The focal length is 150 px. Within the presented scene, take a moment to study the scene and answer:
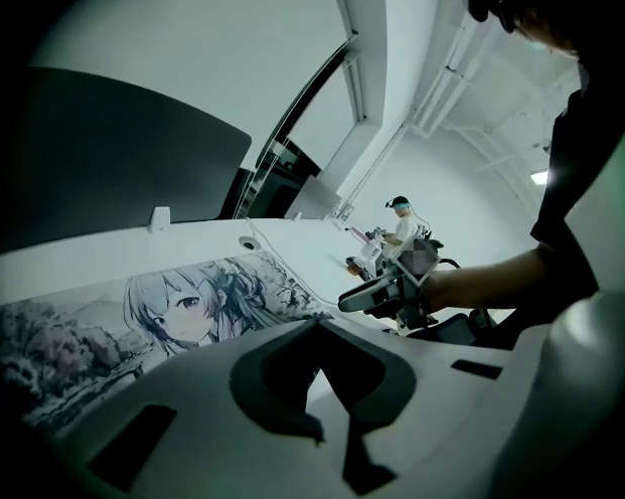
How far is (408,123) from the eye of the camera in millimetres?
1673

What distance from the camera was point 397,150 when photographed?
6.452 feet

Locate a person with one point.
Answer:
[401, 227]

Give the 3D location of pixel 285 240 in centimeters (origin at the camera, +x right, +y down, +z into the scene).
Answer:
(-10.1, -3.2, 56.1)

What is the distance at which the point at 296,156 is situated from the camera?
1.003 meters

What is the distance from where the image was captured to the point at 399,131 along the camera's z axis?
178.1cm

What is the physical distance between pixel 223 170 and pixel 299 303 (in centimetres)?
35.4

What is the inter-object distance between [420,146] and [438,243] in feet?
7.278

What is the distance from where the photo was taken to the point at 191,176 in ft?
0.788

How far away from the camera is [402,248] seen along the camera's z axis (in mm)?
224

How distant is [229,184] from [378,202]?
236.8cm

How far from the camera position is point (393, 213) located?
2.224 metres

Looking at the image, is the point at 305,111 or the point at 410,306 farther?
the point at 305,111

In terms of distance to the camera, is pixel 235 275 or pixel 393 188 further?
pixel 393 188

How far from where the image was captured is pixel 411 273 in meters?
0.213

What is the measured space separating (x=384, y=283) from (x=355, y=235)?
4.746 ft

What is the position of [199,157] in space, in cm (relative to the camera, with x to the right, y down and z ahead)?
(-21.8, -17.7, 22.7)

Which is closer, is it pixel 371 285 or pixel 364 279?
pixel 371 285
